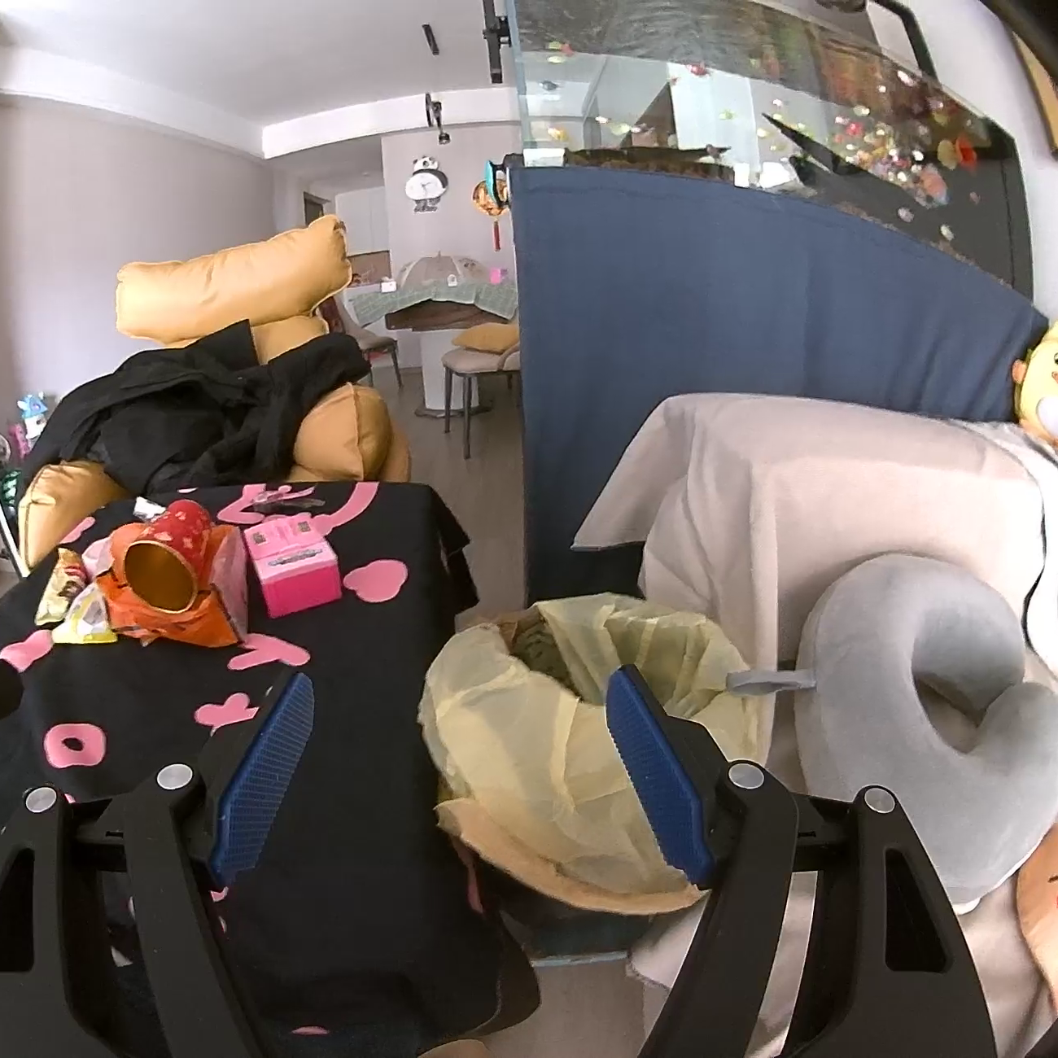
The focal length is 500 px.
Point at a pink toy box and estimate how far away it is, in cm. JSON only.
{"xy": [297, 567], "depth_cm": 42.5}
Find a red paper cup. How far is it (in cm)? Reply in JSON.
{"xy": [166, 567], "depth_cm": 36.6}
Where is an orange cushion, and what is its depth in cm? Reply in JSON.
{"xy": [171, 303], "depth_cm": 100.3}
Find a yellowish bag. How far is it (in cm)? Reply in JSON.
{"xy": [541, 798], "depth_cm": 22.9}
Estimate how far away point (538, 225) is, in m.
0.456
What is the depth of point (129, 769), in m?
0.271
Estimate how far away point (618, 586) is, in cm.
66.0
